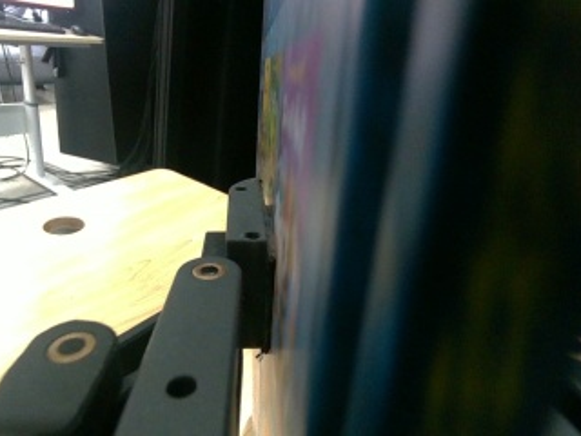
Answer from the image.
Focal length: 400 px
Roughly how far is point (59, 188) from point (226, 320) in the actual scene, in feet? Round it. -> 7 feet
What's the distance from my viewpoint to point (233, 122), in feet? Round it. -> 5 feet
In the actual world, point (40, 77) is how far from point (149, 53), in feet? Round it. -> 2 feet
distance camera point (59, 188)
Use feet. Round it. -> 6 feet
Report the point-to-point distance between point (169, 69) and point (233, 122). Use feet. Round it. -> 1 foot
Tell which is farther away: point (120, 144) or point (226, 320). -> point (120, 144)
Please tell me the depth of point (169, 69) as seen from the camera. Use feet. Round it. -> 5 feet
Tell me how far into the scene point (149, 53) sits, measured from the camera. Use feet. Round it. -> 5 feet
